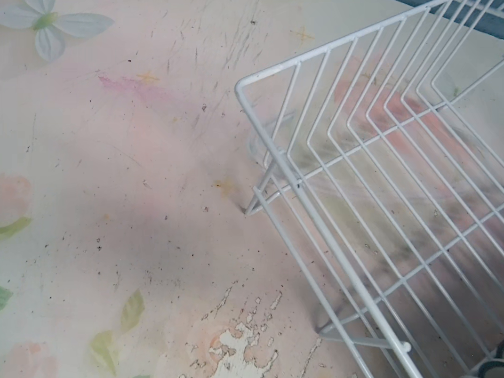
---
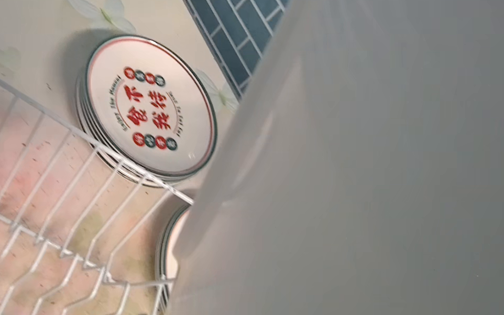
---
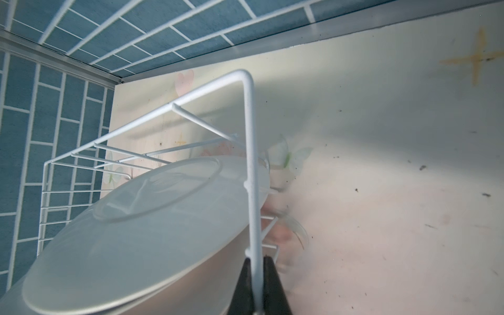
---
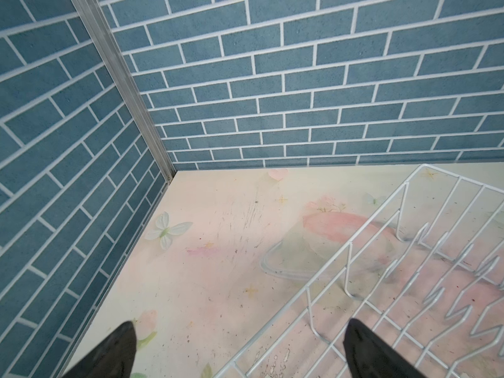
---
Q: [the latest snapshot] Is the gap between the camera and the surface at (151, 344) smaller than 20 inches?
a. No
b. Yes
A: b
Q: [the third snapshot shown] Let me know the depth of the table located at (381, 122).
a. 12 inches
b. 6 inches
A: b
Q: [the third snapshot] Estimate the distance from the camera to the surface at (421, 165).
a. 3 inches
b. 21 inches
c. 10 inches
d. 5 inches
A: d
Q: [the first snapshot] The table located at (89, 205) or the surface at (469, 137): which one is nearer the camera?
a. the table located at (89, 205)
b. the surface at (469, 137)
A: a
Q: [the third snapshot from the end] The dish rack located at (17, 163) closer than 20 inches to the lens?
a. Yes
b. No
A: a
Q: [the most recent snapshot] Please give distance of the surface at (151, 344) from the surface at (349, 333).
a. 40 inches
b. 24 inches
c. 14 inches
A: c
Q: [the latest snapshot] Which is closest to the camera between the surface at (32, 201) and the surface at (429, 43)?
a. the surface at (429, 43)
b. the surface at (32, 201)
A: b
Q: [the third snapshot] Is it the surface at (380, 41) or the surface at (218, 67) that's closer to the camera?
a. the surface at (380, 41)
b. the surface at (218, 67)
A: a
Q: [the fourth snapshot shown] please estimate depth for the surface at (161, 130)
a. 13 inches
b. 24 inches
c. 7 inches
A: b
